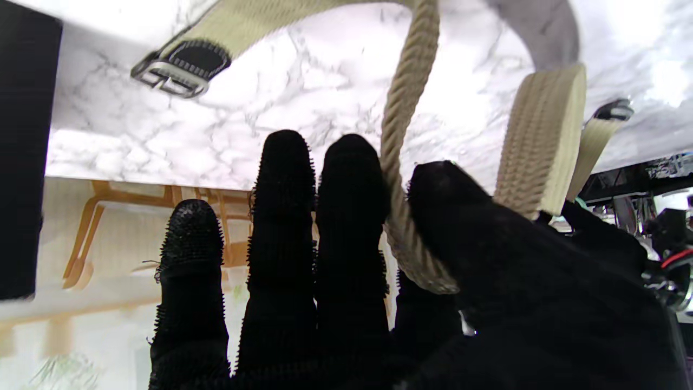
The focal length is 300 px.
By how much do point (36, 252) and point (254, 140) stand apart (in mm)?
222

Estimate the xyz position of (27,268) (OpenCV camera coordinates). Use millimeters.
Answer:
(-138, 31, 128)

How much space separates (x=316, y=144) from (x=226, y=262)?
401 mm

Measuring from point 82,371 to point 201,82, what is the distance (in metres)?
0.470

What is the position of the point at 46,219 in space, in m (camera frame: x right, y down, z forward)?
(-0.443, 0.032, 0.440)

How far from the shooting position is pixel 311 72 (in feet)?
0.741

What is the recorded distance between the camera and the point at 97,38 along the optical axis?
0.171m

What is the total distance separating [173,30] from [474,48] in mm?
202

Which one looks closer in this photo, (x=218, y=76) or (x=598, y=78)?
(x=218, y=76)

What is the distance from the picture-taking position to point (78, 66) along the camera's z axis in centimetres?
19.1

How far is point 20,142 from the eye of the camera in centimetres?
13.6

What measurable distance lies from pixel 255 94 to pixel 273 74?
3.1cm

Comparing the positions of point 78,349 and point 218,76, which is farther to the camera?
point 78,349

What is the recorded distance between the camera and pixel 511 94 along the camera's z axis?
288 mm

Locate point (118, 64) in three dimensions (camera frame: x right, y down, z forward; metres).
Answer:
(-0.146, -0.089, 0.194)

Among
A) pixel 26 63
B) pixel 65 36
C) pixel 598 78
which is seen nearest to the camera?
pixel 26 63

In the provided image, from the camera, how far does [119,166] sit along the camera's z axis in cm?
36.2

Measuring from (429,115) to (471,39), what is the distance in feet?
0.362

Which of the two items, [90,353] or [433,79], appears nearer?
[433,79]

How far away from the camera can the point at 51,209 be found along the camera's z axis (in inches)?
17.65

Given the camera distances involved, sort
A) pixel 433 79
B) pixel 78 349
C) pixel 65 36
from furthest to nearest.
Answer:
pixel 78 349, pixel 433 79, pixel 65 36

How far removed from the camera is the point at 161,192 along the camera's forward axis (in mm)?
575

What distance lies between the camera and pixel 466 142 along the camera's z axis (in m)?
0.411
